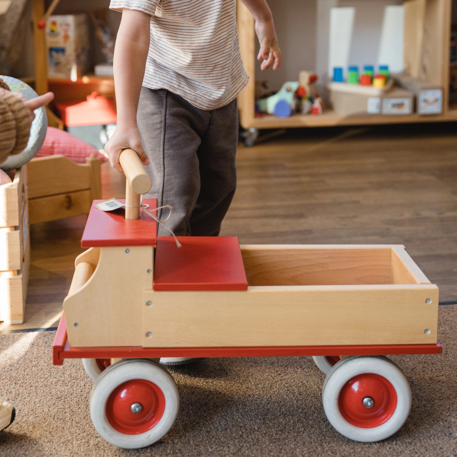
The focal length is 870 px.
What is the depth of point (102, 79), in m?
3.24
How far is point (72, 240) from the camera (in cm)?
220.5
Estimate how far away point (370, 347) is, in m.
1.32
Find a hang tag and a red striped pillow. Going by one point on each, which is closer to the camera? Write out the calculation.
Hang tag: at (109, 204), depth ~ 136.4 cm
Red striped pillow: at (67, 146), depth ~ 224.6 cm
Comparison: 136.4 < 224.6
Closer: hang tag
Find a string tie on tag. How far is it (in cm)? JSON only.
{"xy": [156, 218], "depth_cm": 132.6}
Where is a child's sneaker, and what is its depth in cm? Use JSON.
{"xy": [178, 360], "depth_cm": 154.7}
